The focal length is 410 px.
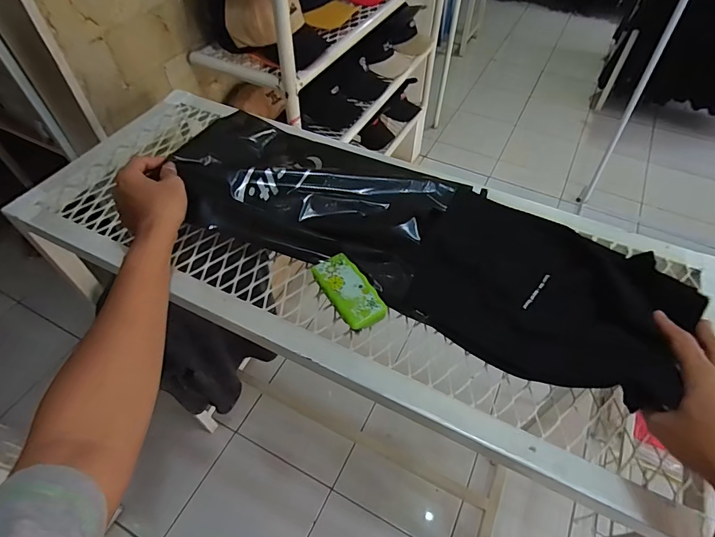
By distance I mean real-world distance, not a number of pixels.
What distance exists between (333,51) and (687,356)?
88.3 cm

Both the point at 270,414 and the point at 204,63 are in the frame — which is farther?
the point at 270,414

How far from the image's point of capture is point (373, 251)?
0.559 metres

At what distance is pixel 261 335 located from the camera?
1.635 feet

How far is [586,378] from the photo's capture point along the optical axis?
43.6 centimetres

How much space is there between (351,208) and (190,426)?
1.180 meters

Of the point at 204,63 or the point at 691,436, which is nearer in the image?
the point at 691,436

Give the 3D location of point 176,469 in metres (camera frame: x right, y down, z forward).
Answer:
(-0.597, 0.662, 1.354)

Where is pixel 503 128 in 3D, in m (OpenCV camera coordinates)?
(0.904, -0.870, 2.546)

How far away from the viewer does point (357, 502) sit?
1.346 m

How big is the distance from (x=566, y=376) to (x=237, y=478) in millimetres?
1275

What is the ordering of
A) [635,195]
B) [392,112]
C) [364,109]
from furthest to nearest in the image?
[635,195]
[392,112]
[364,109]

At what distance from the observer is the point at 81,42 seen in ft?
2.387

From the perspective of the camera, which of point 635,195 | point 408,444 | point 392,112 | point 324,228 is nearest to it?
point 324,228

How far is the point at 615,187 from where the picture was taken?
228.6 cm

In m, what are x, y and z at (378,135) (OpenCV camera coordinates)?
(0.081, -0.506, 1.564)

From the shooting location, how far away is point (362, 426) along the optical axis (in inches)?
57.98

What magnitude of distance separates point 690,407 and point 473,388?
0.191 m

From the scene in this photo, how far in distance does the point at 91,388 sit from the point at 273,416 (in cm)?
124.9

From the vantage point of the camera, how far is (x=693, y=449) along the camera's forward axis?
12.80 inches

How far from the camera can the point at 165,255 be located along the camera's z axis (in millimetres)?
463

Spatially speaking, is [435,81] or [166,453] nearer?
[166,453]

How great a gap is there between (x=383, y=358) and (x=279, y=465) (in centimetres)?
113.7
